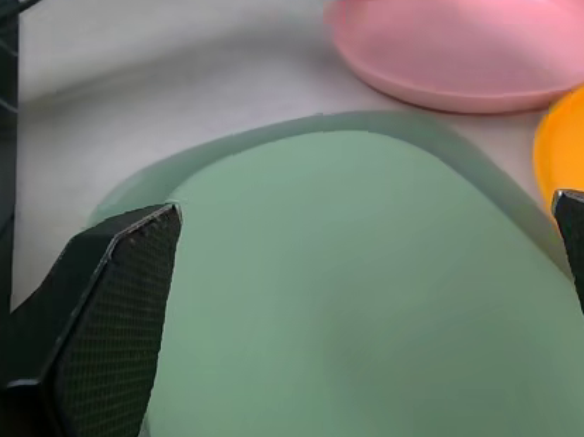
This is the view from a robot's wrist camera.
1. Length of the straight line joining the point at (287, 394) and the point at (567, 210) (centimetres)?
roughly 13.6 cm
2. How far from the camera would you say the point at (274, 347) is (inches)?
The depth is 8.6 in.
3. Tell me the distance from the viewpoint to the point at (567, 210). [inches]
It's about 3.8 in away.
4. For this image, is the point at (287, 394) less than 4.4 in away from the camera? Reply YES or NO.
NO.
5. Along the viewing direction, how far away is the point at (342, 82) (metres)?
It's 0.348 m away.
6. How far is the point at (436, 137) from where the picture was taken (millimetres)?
About 297 mm.
